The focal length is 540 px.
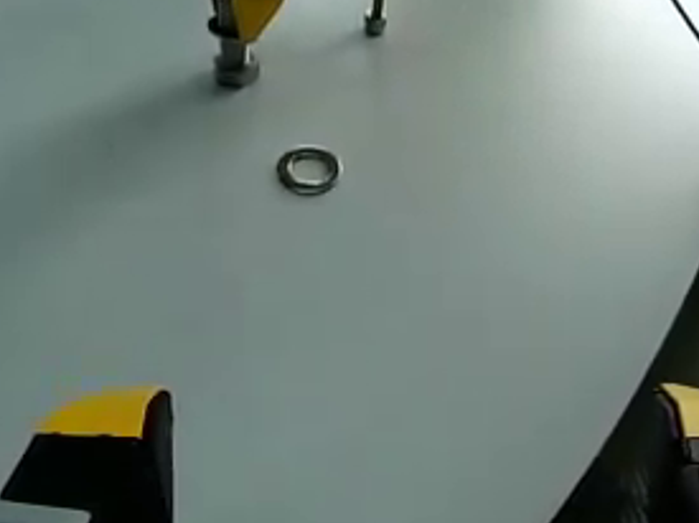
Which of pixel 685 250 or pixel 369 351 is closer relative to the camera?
pixel 369 351

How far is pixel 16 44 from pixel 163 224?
0.819ft

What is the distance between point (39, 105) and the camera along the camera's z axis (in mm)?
308

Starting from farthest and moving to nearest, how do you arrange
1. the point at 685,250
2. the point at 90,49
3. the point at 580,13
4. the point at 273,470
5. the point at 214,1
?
the point at 580,13, the point at 90,49, the point at 214,1, the point at 685,250, the point at 273,470

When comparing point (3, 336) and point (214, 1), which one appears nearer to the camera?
point (3, 336)

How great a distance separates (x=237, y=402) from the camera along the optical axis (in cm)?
21.1

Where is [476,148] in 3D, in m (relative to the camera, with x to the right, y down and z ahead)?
(0.077, -0.067, 0.313)

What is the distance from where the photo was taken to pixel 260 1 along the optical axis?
0.876 feet

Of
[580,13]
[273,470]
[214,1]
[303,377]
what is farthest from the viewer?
[580,13]

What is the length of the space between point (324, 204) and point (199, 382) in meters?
0.113

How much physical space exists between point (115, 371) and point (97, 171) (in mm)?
124

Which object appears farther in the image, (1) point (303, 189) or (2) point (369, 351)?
(1) point (303, 189)

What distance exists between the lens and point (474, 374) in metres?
0.225

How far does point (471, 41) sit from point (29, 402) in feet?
1.262

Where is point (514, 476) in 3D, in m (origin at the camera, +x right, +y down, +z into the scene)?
(0.064, 0.089, 0.199)

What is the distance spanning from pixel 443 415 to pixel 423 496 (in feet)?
0.119

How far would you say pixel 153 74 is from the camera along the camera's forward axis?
334 millimetres

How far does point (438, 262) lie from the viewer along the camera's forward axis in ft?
0.852

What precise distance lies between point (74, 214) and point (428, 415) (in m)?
0.200

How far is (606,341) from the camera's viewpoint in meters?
0.237

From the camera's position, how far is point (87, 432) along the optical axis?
0.095 m

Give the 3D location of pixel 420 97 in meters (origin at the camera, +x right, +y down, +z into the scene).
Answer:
(0.046, -0.107, 0.338)

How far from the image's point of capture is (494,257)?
0.264 metres
